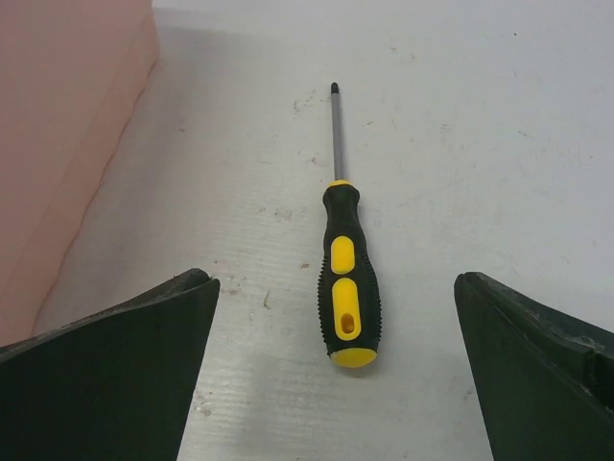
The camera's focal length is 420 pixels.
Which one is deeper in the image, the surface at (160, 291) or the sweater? no sweater in view
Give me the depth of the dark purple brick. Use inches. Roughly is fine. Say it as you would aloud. no dark purple brick in view
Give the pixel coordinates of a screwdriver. (342, 230)
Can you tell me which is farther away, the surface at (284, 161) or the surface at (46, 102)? the surface at (284, 161)
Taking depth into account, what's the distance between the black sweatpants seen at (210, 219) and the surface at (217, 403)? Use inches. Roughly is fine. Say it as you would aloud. no black sweatpants in this image
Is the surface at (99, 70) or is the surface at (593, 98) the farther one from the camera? the surface at (593, 98)
